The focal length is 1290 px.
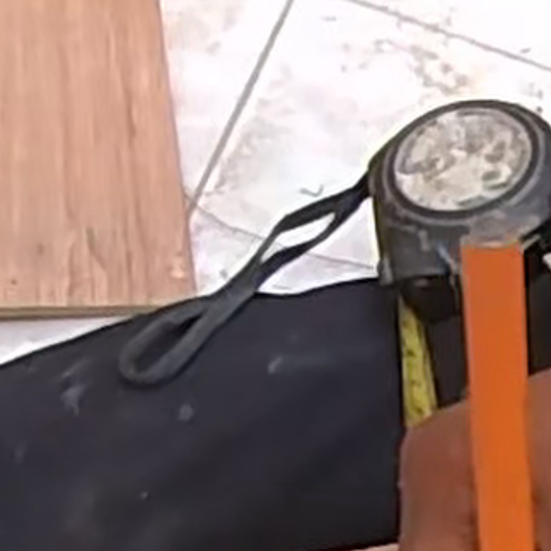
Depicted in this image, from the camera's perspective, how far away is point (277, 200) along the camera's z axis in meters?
0.682

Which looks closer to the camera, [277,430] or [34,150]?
[277,430]

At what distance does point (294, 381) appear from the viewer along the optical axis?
1.274 feet

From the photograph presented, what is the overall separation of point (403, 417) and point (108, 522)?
9.5 cm

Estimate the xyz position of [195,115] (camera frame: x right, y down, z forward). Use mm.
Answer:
(-44, -87, 701)

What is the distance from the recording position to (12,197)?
2.049ft

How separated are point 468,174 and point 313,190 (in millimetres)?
301

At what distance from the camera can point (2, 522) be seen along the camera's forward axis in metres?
0.404

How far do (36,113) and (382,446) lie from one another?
341 mm

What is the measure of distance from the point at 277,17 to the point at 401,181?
1.192 feet

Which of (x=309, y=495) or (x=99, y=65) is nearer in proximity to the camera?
(x=309, y=495)

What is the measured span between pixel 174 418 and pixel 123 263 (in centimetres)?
24.5

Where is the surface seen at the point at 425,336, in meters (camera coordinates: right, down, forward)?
(0.044, 0.018, 0.390)

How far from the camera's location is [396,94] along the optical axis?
0.731m

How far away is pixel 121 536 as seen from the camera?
1.267ft

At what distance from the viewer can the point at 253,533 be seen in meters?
0.376

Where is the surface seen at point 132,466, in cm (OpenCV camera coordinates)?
(-4.4, 5.9, 39.2)

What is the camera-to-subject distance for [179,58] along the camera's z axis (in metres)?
0.715

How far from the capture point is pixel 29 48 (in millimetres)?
670

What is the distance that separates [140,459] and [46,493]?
0.034 metres
